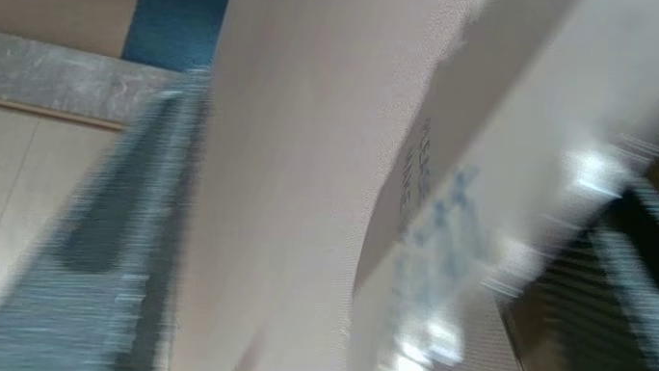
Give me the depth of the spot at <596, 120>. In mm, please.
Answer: Roughly 94 millimeters from the viewpoint.
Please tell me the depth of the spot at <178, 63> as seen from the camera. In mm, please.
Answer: Roughly 1518 millimeters from the viewpoint.
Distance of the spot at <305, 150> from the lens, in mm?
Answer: 467 millimeters.
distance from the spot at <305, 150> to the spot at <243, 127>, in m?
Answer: About 0.281 meters, straight-line.
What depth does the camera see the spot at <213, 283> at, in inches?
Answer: 29.4 inches from the camera.
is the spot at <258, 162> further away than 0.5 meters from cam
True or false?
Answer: true
